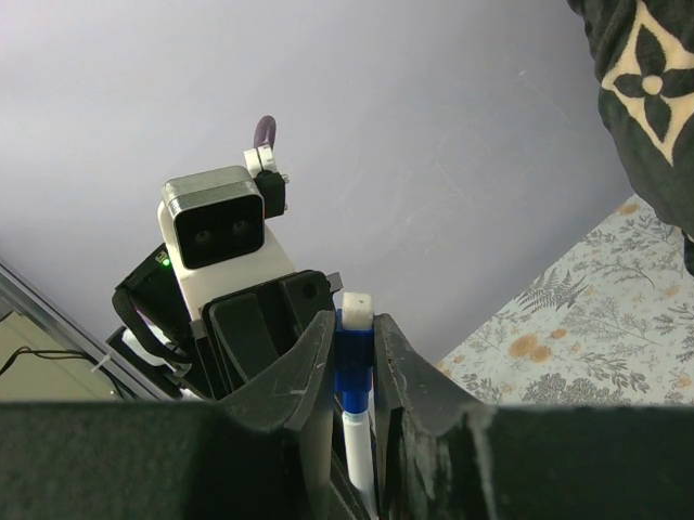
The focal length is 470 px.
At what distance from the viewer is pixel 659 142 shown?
45.6 centimetres

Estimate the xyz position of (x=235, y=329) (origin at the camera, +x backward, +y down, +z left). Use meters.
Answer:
(-0.210, 0.031, 0.049)

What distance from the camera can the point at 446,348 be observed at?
82.1 cm

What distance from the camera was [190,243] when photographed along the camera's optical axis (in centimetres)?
21.7

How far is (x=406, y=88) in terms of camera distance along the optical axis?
2.440 feet

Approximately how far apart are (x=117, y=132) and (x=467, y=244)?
587mm

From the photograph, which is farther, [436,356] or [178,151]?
[436,356]

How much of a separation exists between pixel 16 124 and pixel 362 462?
2.529 feet

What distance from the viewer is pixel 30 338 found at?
2.465ft

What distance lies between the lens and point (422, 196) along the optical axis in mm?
783

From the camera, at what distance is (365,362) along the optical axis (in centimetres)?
13.3

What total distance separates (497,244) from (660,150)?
1.203 ft

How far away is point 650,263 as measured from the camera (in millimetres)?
619

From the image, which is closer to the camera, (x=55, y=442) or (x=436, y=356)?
(x=55, y=442)

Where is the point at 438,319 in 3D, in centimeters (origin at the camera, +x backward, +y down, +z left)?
(-83.2, 10.5, -16.4)

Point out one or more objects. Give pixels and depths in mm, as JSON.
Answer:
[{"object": "blue pen cap", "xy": [354, 359], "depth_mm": 133}]

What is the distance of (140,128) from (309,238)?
0.306 meters

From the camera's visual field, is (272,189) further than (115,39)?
No
